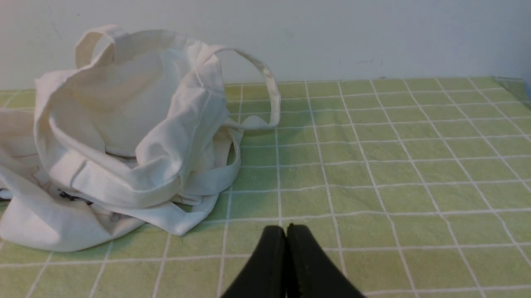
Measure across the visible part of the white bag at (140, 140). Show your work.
Physical size ≈ 18.9 cm
Opposite edges: (140, 32), (140, 224)
Size in pixels = 224 - 32 = 192 px
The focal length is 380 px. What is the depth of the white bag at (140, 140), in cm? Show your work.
Distance = focal length * physical size / size in pixels = 380 * 18.9 / 192 = 37.4 cm
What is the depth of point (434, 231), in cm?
33.0
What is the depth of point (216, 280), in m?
0.290
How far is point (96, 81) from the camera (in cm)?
35.2
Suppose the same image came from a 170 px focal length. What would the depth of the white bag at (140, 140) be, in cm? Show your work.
Distance = focal length * physical size / size in pixels = 170 * 18.9 / 192 = 16.7 cm
